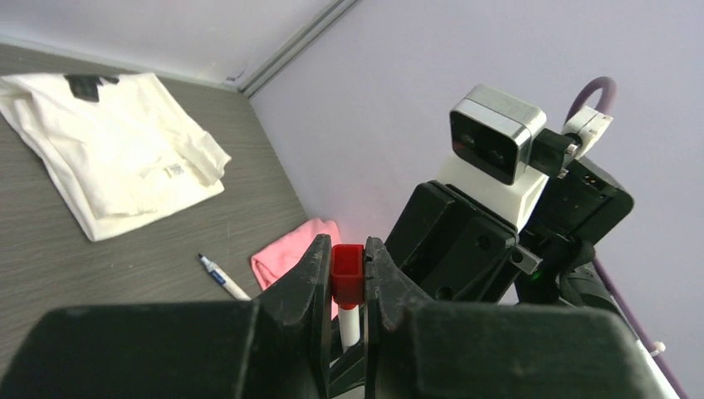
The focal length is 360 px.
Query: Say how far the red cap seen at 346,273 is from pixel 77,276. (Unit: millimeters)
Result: I get 418 mm.
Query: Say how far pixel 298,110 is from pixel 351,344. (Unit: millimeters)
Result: I get 733 mm.
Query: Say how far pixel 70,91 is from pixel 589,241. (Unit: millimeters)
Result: I get 594 mm.
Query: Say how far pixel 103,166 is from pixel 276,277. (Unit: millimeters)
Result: I get 306 mm.
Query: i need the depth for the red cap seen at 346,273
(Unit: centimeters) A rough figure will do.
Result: 12 cm, roughly.
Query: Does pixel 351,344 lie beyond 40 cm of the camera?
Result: No
